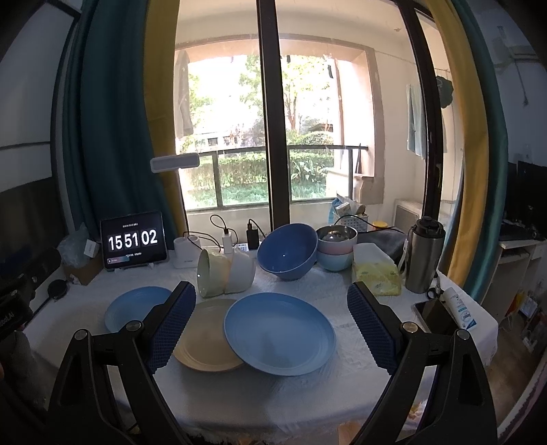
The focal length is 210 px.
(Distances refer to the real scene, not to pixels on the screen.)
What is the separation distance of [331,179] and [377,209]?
2.221 feet

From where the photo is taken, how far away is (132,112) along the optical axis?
491 mm

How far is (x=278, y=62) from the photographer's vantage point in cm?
61.9

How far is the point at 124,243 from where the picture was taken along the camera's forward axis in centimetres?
59.0

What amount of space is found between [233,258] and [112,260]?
470mm

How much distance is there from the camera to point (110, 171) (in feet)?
1.83

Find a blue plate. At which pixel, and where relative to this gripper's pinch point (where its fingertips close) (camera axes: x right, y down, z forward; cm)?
(279, 334), offset (1.4, 16.1, 20.8)

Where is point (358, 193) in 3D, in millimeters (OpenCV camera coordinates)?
(1014, -347, 2263)

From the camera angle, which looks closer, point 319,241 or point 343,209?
point 319,241

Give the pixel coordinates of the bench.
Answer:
[274,404]

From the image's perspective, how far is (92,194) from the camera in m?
0.58

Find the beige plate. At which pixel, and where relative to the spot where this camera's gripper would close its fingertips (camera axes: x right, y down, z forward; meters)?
(205, 337), offset (-0.127, 0.184, 0.220)

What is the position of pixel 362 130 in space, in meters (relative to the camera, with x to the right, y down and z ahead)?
(1.032, -1.043, 2.045)

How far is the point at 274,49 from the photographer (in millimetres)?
599

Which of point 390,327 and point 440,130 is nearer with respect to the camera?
point 390,327

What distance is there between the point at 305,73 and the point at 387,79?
988 millimetres

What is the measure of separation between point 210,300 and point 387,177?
2.39 metres

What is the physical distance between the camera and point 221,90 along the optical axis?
110.0 cm

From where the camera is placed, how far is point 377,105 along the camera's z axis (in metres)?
1.87

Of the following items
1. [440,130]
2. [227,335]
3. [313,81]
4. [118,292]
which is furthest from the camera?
[313,81]
